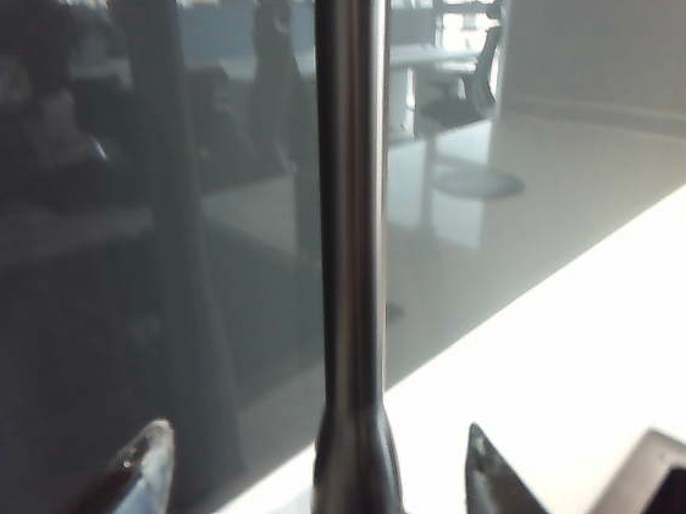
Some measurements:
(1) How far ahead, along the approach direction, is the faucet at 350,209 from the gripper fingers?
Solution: 10.6 cm
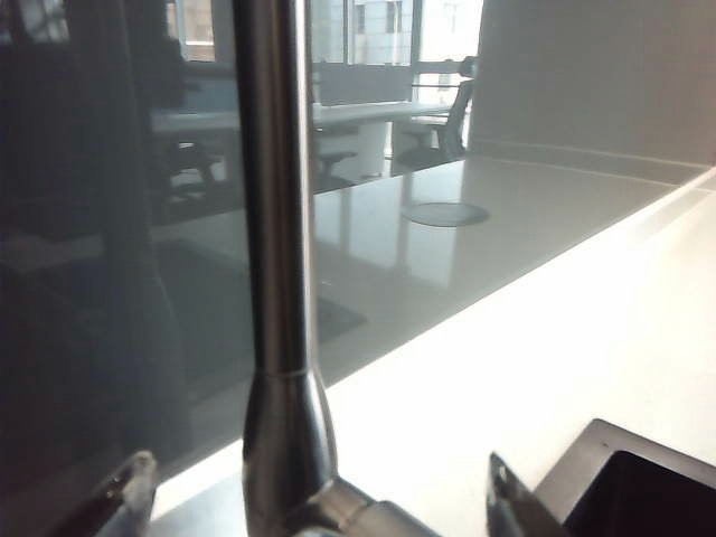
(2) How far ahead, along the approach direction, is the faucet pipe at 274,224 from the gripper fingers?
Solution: 9.4 cm
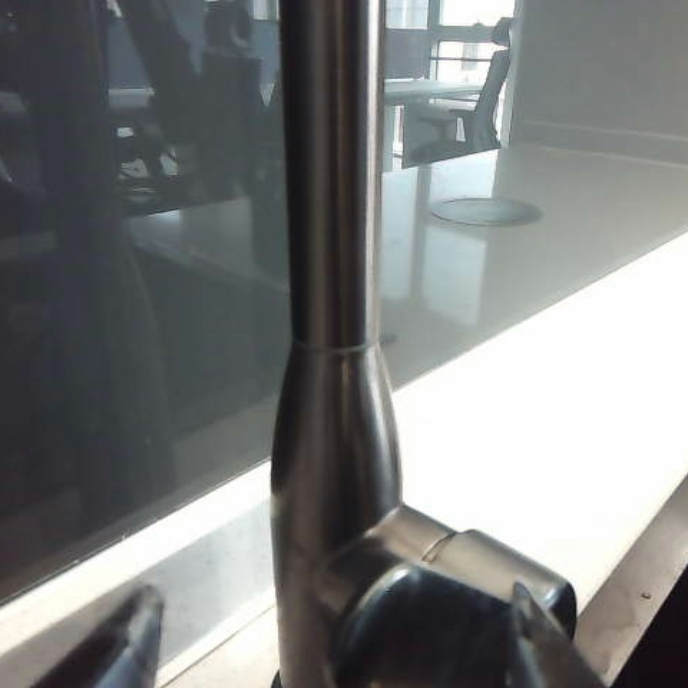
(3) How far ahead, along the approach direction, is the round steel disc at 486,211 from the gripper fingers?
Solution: 29.6 cm
